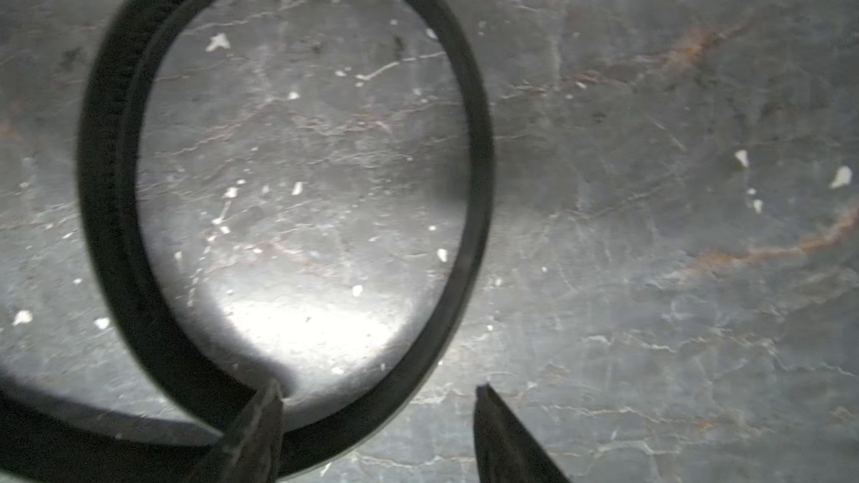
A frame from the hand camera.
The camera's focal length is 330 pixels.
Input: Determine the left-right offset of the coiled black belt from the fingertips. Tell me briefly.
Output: Maybe 0.232 meters left.
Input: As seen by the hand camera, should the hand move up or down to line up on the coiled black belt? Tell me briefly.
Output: Down, in its own frame.
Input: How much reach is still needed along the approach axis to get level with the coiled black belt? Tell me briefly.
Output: 0.064 meters in the pointing direction.
